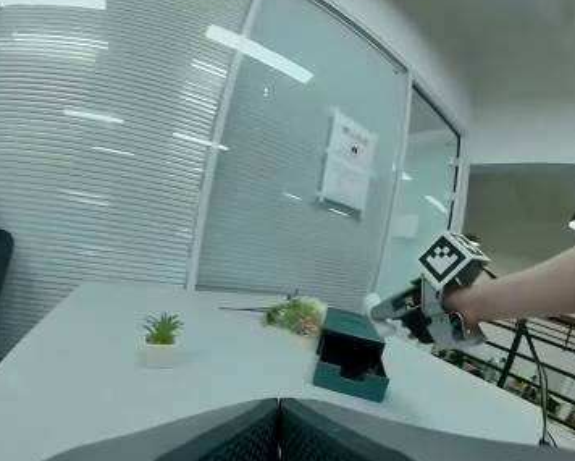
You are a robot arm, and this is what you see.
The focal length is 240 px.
Input: how far the spot at [162, 312] from the spot at [99, 377]
In cm, please. Leave out the unit.
Output: 32.7
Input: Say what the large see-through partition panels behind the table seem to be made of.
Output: Glass
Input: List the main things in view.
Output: A small potted plant, a dark green box, a bouquet-like bundle, a hand-held device with a patterned cube, a white table and glass partitions with blinds are in view.
Input: Measure the spot at [112, 117] to the box at [349, 355], straight line. In cm, please. Leave out the unit.
Output: 109.5
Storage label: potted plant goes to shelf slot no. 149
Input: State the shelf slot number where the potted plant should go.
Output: The potted plant should go to shelf slot no. 149.
Input: Nearer to camera: the spot at [100, 170], or the spot at [162, 312]?
Output: spot at [162, 312]
Input: The box at [349, 355]: less than 29 cm from camera? Return a boolean.
Output: False
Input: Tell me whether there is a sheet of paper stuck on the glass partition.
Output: Yes, there is.
